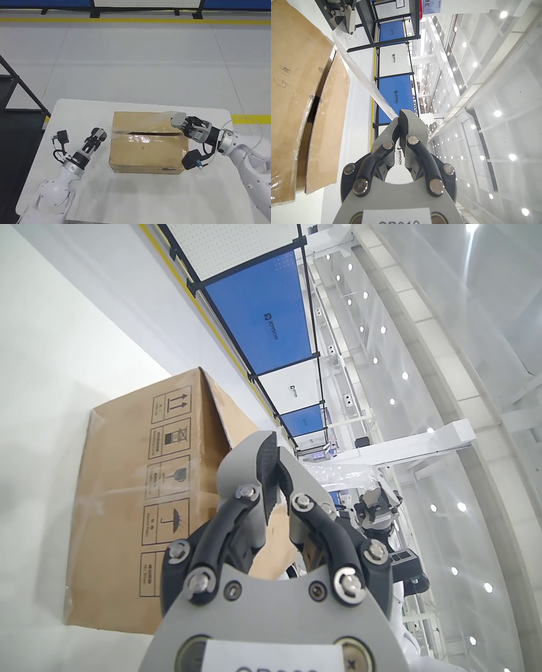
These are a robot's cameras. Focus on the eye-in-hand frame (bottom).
Is the point at (x=181, y=258) more than 300 centimeters from where the picture was taken?
Answer:
no
What's the distance to the box at (x=126, y=501) from the camera position in cm?
Answer:
about 18.2 centimeters
I want to know how far the point at (x=70, y=536) is from the point at (x=271, y=339). Give it in cm.
Answer:
about 301.3 centimeters
Where along the depth axis is the point at (x=157, y=467), counting from the camera in cm?
Answer:
about 18.3 centimeters
Which lies at a shorter distance from the camera: the point at (x=271, y=339) or the point at (x=97, y=290)?
Answer:
the point at (x=97, y=290)
